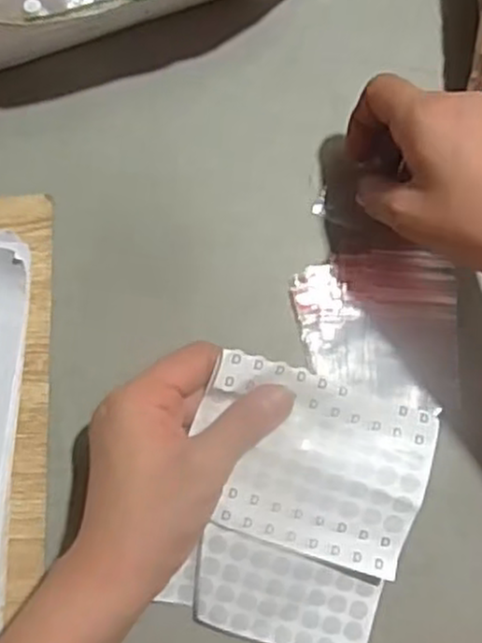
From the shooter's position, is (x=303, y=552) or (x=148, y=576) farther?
(x=303, y=552)

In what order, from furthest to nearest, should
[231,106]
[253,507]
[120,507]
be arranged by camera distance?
[231,106] → [253,507] → [120,507]

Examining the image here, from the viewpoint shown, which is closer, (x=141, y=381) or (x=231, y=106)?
(x=141, y=381)

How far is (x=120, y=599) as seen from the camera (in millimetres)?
327

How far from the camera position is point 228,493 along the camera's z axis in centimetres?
38.6

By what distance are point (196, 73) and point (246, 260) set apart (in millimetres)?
114

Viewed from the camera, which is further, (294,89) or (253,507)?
(294,89)

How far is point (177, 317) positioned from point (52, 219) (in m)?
0.09

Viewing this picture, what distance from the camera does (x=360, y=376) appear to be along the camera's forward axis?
0.41 m

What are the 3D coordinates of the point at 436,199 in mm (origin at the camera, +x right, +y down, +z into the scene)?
(90, -57, 346)

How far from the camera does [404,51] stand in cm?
44.9

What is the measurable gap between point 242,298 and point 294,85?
0.430 feet

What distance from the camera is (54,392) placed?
1.345 ft

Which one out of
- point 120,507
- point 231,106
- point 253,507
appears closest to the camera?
point 120,507

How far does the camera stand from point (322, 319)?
418mm

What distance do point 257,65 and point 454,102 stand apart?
133 mm

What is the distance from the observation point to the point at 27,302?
0.40 meters

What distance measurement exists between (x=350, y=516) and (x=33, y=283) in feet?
0.70

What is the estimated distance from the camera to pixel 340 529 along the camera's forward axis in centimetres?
39.4

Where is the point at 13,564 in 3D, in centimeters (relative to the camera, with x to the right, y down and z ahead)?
(-12.2, 13.0, 39.3)

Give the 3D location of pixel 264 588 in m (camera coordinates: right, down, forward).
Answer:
(0.012, 0.139, 0.393)

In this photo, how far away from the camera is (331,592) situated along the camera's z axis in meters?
0.40

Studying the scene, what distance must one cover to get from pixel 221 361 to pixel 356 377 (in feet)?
0.28
